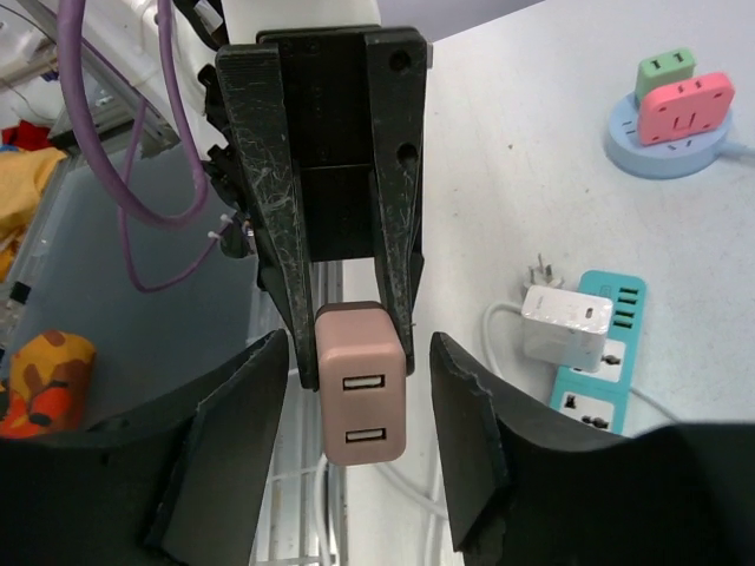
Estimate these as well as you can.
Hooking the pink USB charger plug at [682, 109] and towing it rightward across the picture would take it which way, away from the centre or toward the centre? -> Away from the centre
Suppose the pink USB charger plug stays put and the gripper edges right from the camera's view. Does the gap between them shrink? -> Yes
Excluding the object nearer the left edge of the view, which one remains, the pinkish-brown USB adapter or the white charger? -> The white charger
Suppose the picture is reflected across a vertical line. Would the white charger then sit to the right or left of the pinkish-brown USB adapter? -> Left
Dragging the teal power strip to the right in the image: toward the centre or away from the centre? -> Away from the centre
